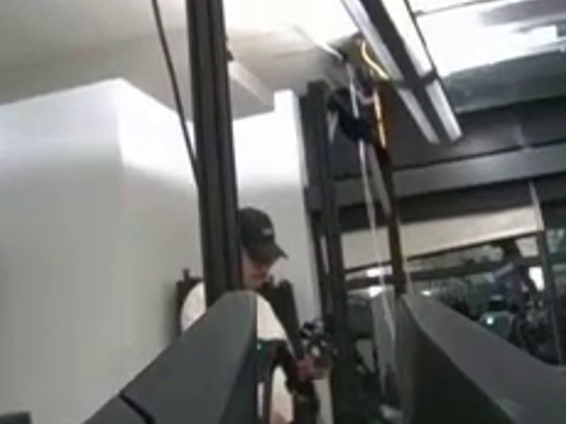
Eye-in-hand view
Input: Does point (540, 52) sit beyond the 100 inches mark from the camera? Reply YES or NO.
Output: YES
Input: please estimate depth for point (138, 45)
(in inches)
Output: Approximately 178.7 inches.
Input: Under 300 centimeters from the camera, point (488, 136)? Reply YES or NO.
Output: NO
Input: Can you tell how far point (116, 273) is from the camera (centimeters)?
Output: The camera is 462.4 centimeters from point (116, 273).
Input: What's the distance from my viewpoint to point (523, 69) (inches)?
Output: That's 188.2 inches.
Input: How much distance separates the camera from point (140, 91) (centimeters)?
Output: Depth: 509.2 centimeters.
